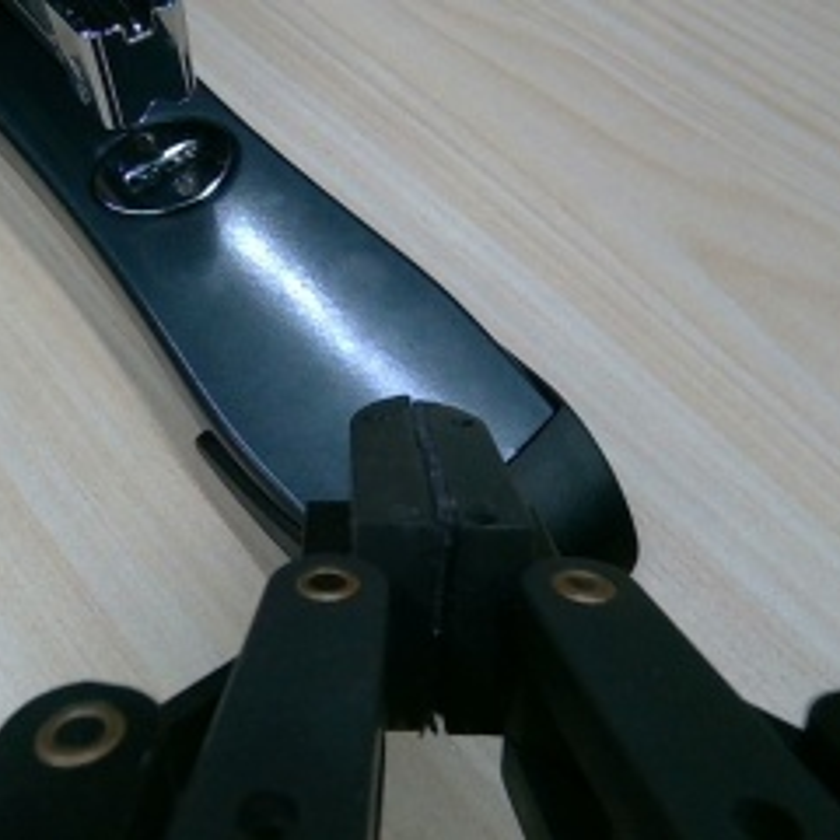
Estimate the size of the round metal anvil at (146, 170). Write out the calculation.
Real span ≈ 2.5 cm
Endpoints: (97, 179), (231, 157)
Apparent span = √((231 − 97)² + (179 − 157)²) = 136 px
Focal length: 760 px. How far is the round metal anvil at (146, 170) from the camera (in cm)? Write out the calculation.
Depth = focal length × real span / apparent span = 760 × 2.5 / 136 = 14.0 cm
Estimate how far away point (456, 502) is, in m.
0.076
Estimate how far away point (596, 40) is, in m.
0.188
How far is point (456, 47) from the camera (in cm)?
18.5
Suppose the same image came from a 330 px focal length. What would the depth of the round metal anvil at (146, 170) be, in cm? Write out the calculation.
Depth = focal length × real span / apparent span = 330 × 2.5 / 136 = 6.1 cm
